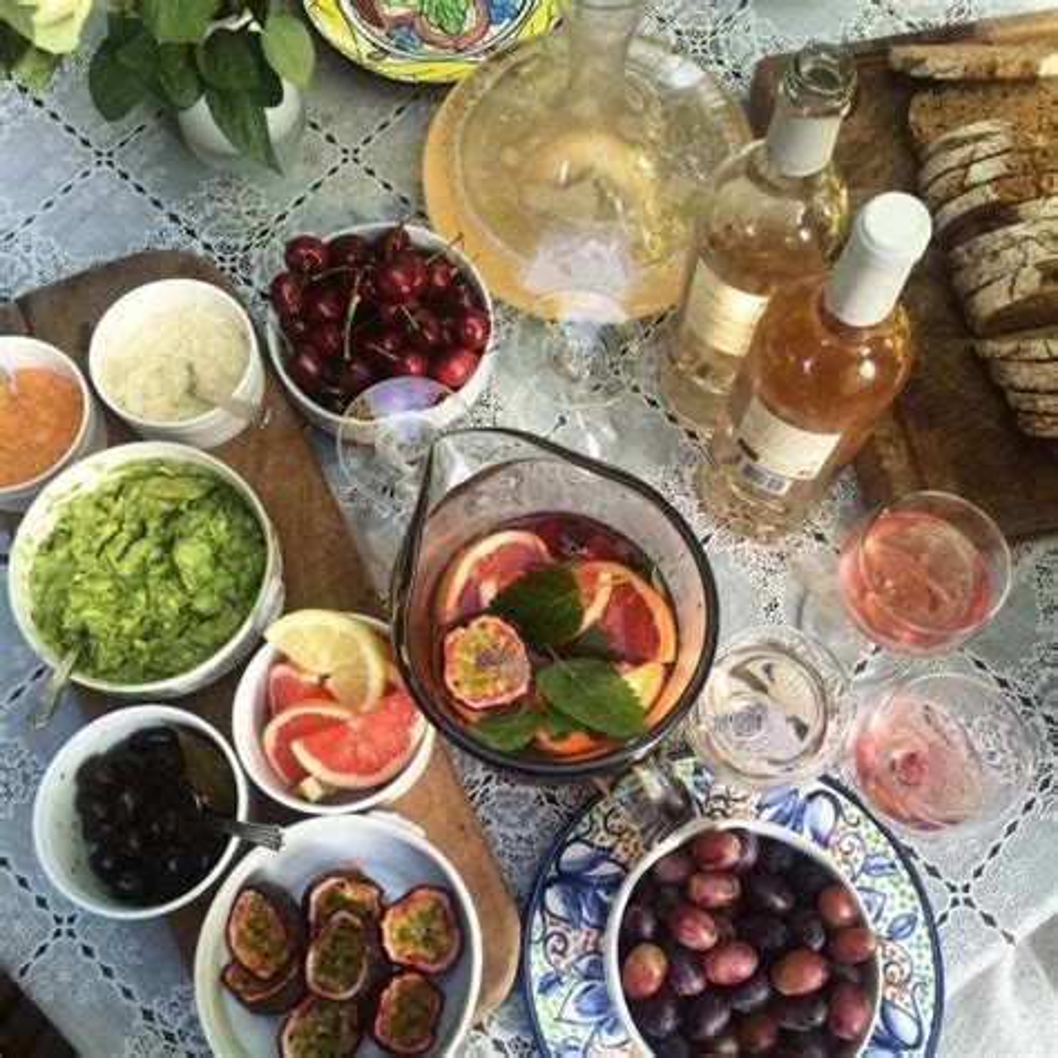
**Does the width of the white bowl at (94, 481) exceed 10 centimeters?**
Yes.

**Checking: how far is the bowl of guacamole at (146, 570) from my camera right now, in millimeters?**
Around 999 millimeters.

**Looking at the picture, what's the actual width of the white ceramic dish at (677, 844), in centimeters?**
It's about 12.6 centimeters across.

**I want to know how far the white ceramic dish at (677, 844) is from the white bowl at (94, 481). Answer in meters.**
0.364 meters

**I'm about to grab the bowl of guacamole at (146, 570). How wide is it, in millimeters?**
Probably around 142 millimeters.

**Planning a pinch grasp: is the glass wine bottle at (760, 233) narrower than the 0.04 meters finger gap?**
No.

